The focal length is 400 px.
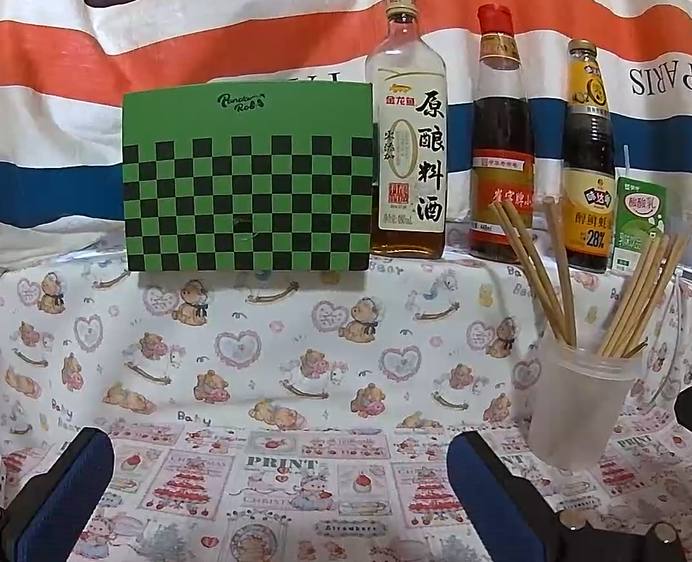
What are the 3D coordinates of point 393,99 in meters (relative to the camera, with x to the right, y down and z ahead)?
(0.044, -0.149, 0.301)

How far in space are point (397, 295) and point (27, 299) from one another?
31.5 cm

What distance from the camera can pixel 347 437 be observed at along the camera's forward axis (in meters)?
0.317

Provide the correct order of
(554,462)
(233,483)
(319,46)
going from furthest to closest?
(319,46), (554,462), (233,483)

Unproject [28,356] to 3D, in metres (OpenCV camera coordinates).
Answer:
(-0.287, 0.064, 0.272)

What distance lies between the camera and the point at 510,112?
32.2 cm

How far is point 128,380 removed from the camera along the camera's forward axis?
288 mm

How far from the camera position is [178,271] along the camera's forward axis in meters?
0.277

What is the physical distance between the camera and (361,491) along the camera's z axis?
0.247m

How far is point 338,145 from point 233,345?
0.167 metres

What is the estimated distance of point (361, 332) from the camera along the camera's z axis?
30.9cm

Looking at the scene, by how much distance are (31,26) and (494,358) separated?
0.504m

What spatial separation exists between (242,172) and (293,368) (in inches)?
6.12

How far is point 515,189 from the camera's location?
329 mm

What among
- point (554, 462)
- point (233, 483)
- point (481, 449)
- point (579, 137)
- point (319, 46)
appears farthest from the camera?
point (319, 46)

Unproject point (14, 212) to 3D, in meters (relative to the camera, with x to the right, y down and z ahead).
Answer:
(-0.293, -0.071, 0.263)

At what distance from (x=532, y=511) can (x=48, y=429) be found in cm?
39.7

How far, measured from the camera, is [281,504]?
0.226m

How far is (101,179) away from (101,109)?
6.5 centimetres

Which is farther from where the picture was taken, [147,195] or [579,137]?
[579,137]

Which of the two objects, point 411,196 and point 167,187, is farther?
point 411,196

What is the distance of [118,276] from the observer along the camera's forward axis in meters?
0.272

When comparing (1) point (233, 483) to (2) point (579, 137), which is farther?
(2) point (579, 137)
